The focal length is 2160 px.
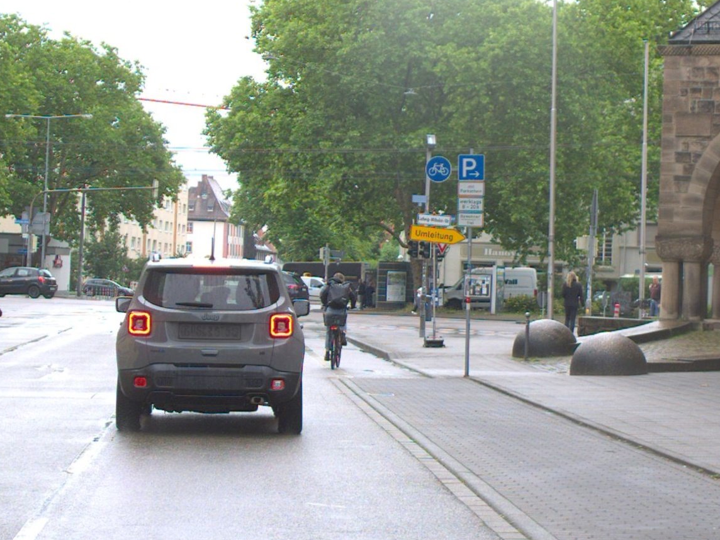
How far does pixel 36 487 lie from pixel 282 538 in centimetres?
310

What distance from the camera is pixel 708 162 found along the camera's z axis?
1888 inches

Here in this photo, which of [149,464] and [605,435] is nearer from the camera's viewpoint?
[149,464]

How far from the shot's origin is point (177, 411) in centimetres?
2068

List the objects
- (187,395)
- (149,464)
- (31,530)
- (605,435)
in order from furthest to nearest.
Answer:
(605,435) > (187,395) > (149,464) > (31,530)

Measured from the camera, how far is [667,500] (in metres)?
15.1

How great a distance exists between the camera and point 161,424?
66.5 feet

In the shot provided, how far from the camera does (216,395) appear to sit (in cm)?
1974

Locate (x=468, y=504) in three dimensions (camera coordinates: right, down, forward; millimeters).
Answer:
(721, 1545, 14328)

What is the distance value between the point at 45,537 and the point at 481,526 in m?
2.71

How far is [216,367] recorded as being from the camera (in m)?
19.7

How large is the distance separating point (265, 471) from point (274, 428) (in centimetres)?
443

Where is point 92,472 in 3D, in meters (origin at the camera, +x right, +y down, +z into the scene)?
(-1.99, 1.50, 16.01)

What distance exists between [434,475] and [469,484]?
99 cm

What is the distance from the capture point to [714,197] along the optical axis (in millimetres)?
47961

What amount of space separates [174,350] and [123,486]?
4.65 meters

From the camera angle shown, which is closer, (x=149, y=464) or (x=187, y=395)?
(x=149, y=464)

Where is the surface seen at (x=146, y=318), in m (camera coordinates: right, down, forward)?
(-1.96, 0.44, 19.79)

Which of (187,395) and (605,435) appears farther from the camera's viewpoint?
(605,435)

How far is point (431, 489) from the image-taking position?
50.2ft

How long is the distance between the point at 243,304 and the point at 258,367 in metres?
0.60

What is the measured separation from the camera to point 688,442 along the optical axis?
20.0 metres

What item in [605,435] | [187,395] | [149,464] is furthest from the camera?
[605,435]
